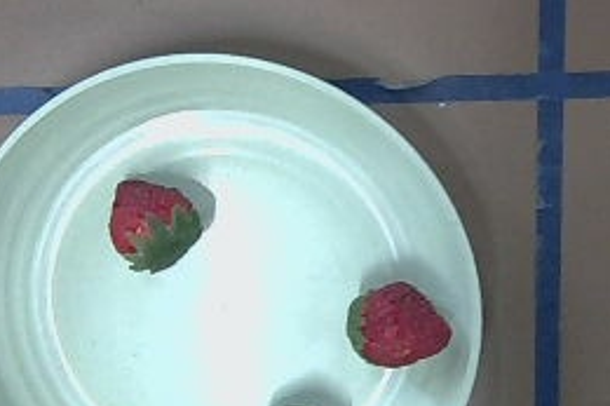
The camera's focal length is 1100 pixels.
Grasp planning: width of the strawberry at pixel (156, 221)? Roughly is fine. Approximately 31 millimeters
